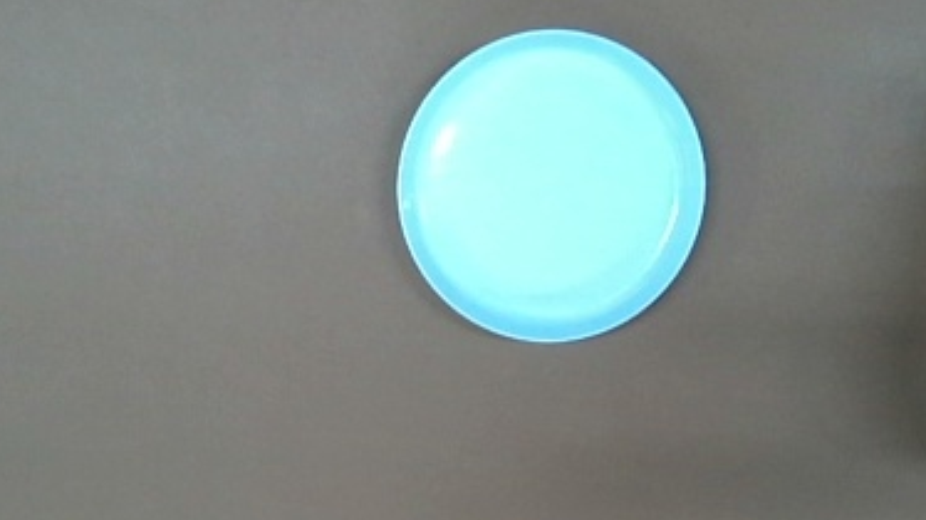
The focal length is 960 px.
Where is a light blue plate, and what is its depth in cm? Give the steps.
Location: (550, 159)
Edges: (552, 30), (552, 340)
Size in pixels = 340 - 30 = 310 px
Real size ~ 18.5 cm
Distance = focal length * real size / size in pixels = 960 * 18.5 / 310 = 57.3 cm
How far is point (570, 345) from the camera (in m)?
0.617
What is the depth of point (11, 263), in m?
0.623
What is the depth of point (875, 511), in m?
0.629
